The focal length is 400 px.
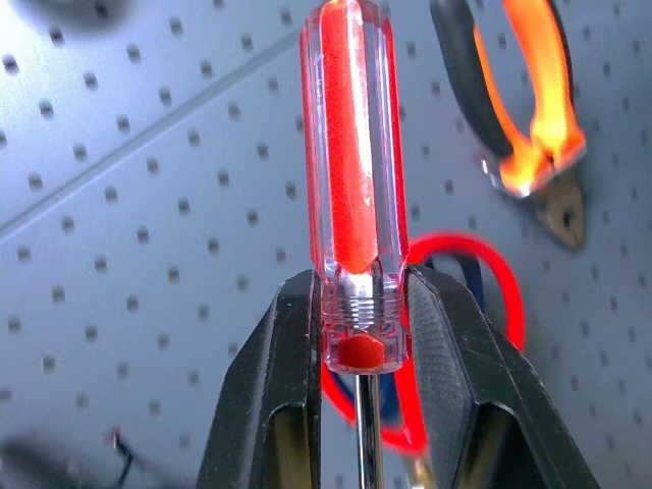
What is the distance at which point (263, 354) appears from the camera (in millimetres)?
70

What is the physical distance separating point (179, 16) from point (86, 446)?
0.792 ft

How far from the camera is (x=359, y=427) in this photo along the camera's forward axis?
4.04 inches

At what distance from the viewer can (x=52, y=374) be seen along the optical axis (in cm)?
21.4

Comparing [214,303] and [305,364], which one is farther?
[214,303]

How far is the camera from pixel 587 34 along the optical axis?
0.828ft

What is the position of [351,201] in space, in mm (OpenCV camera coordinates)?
(7, -12, 101)

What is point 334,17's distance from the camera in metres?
0.103

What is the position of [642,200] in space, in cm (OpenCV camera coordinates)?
(21.2, -3.2, 26.1)

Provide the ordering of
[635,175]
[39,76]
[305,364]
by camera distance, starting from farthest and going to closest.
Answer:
[635,175] > [39,76] > [305,364]

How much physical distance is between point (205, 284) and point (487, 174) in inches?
7.01

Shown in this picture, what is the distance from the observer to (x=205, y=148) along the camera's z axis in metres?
0.220

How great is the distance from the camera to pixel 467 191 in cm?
24.0

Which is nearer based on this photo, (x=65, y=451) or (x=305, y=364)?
(x=305, y=364)

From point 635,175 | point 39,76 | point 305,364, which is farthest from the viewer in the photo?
point 635,175

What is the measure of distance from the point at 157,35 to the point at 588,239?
0.944 feet

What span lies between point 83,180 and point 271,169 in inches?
3.94

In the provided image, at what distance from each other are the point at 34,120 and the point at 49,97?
0.015 metres

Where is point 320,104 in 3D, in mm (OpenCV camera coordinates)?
(-1, -38, 105)

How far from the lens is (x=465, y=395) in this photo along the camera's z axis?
6.1cm

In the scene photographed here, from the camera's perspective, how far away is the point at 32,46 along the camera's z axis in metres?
0.207

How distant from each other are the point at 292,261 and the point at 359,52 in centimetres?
14.0

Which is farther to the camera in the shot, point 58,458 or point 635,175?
point 635,175
